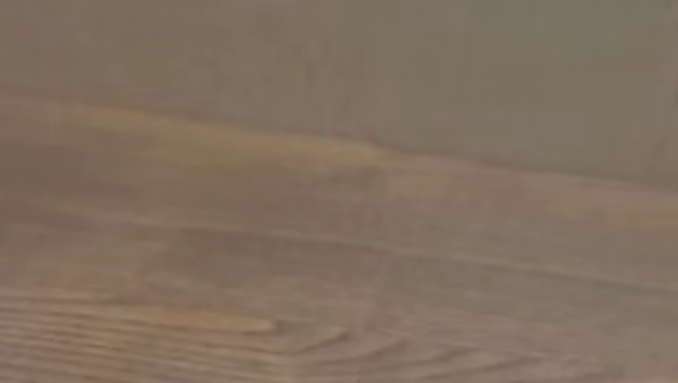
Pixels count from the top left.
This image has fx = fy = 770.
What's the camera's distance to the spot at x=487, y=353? about 39.0 centimetres
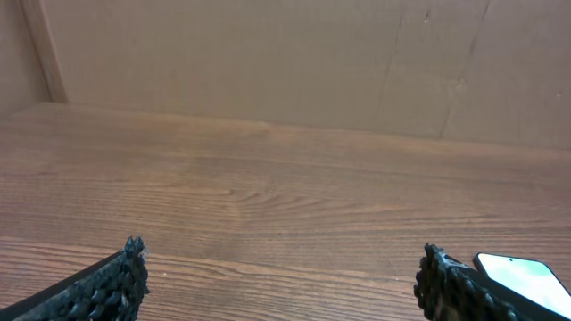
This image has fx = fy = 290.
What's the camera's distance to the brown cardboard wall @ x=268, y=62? about 55.9 centimetres
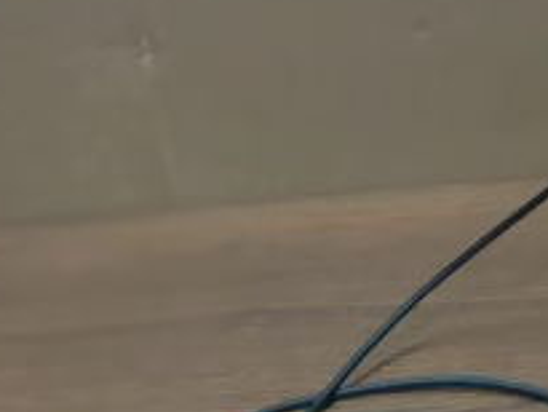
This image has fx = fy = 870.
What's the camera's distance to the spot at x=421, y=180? about 62.6 centimetres
